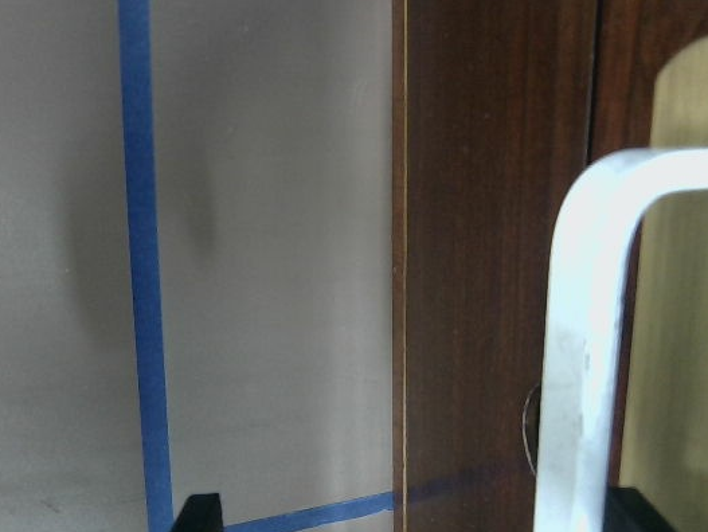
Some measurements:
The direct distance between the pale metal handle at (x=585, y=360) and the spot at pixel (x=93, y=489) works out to 20.7 cm.
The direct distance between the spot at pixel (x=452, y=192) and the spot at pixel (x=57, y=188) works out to 13.9 cm.
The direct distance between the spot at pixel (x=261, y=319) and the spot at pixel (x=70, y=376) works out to 7.4 cm.
